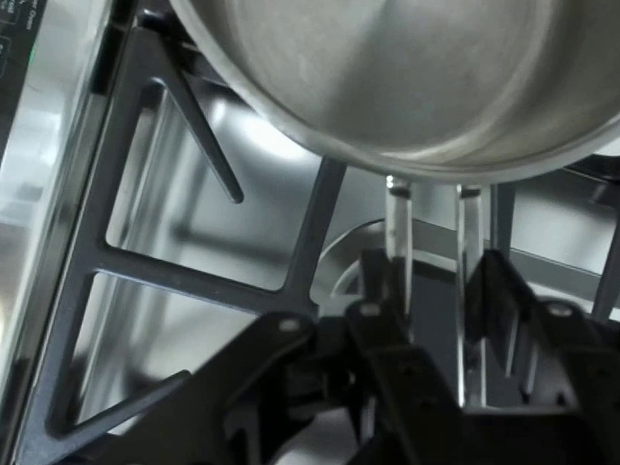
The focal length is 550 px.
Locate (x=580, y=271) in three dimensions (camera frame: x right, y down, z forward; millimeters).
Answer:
(168, 24, 333)

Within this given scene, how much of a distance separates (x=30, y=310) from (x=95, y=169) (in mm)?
77

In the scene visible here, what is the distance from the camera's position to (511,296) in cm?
13.8

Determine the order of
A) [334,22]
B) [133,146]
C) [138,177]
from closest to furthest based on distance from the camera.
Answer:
1. [334,22]
2. [133,146]
3. [138,177]

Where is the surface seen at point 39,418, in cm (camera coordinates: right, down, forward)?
(-12.6, 8.7, 26.0)

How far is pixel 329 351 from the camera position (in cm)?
11.9

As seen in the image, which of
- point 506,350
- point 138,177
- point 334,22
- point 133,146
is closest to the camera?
point 506,350

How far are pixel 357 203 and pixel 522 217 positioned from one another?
4.22 inches

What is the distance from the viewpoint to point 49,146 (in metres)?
0.262

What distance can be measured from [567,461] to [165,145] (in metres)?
0.253

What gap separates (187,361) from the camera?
32.0 cm

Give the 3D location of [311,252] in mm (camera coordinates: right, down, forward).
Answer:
(1, 10, 261)

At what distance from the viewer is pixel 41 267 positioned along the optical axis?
266mm

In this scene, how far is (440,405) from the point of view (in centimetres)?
8.8

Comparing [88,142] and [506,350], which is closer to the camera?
[506,350]

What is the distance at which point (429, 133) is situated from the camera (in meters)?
0.201

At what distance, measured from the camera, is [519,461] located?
0.084m

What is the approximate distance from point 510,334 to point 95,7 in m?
0.230

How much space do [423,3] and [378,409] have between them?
159 millimetres

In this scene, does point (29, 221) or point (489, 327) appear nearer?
point (489, 327)

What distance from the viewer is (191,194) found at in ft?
0.999

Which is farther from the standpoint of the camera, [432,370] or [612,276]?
[612,276]
